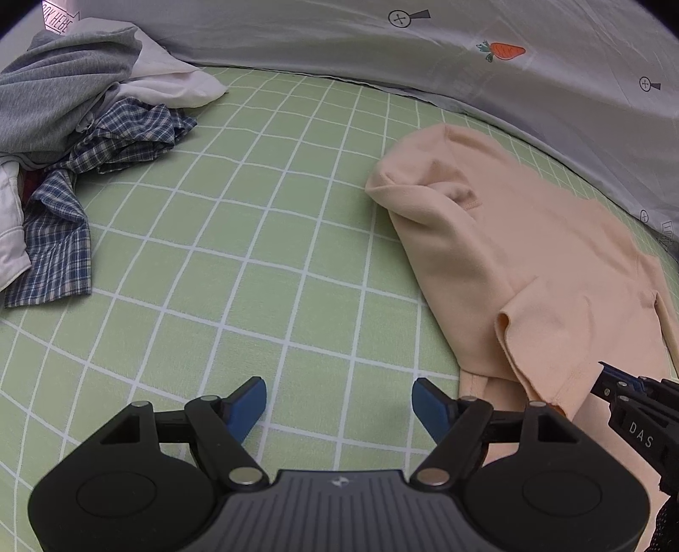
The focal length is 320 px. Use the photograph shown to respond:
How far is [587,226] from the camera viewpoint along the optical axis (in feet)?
1.022

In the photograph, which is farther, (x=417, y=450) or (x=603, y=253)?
(x=603, y=253)

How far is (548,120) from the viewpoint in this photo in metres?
0.344

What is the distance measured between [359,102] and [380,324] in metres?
0.285

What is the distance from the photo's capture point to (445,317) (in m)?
0.188

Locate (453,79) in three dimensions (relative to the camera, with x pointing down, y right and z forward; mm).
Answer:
(-316, 158, 330)

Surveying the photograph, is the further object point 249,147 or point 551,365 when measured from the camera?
point 249,147

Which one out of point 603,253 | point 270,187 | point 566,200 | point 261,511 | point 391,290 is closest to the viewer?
point 261,511

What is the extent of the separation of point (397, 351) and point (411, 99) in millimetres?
361

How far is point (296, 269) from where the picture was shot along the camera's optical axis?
0.195 metres

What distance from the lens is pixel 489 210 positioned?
0.265 meters

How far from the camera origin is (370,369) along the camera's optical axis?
0.174 meters

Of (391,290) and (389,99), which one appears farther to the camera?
(389,99)

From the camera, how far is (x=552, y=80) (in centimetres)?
27.7

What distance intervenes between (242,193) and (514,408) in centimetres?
24.1

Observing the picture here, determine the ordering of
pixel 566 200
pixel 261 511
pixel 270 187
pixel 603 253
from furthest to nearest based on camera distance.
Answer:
pixel 566 200 > pixel 603 253 > pixel 270 187 > pixel 261 511

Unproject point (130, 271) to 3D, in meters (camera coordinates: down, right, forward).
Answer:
(-0.024, -0.134, 0.171)

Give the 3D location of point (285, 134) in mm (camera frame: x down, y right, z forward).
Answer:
(-161, -49, 259)

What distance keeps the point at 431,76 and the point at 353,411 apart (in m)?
0.424

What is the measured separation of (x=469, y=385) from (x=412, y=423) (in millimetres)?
45

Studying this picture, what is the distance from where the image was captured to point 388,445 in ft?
0.511

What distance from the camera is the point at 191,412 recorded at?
0.085m

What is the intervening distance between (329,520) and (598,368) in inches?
8.13
